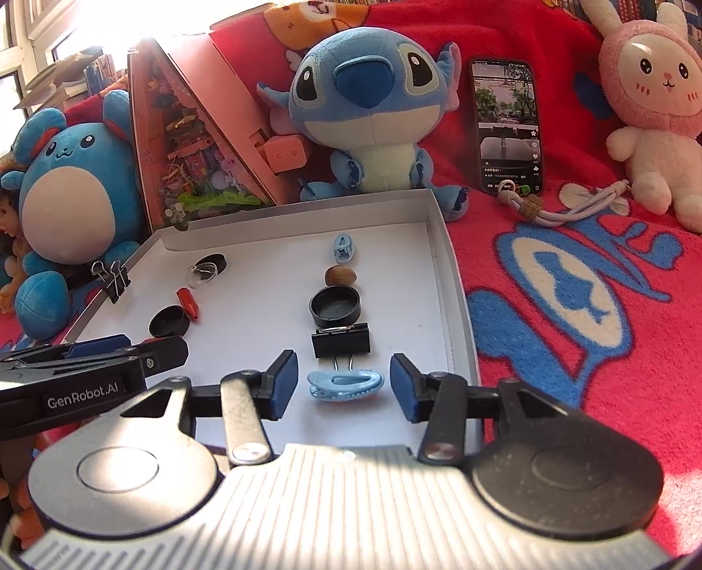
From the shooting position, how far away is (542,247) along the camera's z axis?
229mm

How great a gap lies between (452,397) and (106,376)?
0.139 meters

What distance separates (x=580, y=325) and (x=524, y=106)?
25.8 cm

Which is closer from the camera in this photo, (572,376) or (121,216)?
(572,376)

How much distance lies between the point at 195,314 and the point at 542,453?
0.240 m

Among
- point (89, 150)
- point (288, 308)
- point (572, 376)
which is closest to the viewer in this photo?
point (572, 376)

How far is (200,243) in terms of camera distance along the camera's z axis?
1.068 ft

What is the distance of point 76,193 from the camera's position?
25.9 cm

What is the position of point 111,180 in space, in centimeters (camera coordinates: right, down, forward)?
(-26.3, -11.0, 28.3)

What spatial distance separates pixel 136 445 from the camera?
0.165ft

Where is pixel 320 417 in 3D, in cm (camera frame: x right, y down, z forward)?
(-1.4, 7.3, 16.1)

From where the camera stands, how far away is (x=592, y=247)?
219mm

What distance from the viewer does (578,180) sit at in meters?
0.296

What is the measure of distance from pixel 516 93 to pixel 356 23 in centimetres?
19.9

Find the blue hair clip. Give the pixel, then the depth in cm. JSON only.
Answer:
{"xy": [345, 385], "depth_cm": 16.2}

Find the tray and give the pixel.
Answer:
(443,263)

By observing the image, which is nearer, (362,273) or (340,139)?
(362,273)

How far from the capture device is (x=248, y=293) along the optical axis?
25.3 centimetres

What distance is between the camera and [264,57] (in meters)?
0.309
